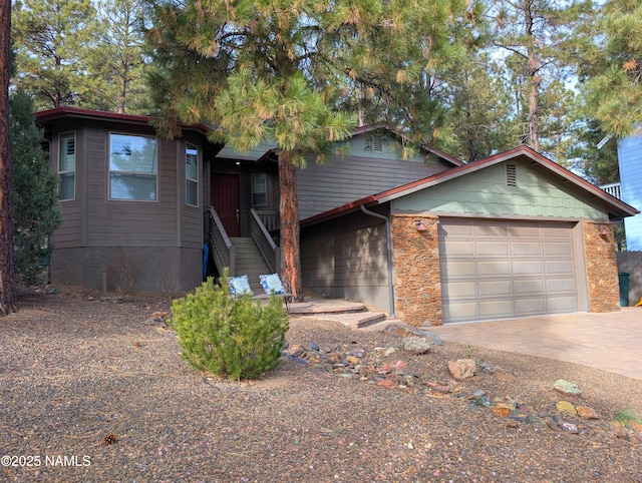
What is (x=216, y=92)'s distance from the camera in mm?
8312

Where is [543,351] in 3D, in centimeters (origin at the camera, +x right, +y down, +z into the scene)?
(321, 159, 675)

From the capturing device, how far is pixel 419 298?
8.90 meters

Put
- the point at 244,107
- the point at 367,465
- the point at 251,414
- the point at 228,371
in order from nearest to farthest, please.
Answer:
the point at 367,465, the point at 251,414, the point at 228,371, the point at 244,107

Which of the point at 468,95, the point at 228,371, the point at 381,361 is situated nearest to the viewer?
the point at 228,371

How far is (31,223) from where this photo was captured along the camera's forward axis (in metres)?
7.23

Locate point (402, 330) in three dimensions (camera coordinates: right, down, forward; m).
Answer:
(1.25, 1.36, 7.15)

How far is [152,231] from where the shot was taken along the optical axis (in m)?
10.2

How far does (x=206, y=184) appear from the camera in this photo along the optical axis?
12.5 meters

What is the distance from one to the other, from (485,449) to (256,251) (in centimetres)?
961

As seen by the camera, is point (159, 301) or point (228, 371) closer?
point (228, 371)

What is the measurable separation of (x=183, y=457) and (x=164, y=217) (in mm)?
8391

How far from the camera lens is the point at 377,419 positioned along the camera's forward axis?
3.33 metres

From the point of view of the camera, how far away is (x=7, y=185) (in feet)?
19.0

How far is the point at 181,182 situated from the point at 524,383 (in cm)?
831

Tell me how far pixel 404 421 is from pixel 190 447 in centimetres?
148

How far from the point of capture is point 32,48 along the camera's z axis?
736 inches

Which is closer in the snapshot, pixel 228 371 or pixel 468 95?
pixel 228 371

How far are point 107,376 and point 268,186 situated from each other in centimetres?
1044

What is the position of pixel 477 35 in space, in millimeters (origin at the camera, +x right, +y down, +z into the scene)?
(3096, -4065, 9203)

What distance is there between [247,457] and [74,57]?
835 inches

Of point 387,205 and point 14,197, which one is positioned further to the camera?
point 387,205

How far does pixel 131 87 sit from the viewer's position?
2053cm
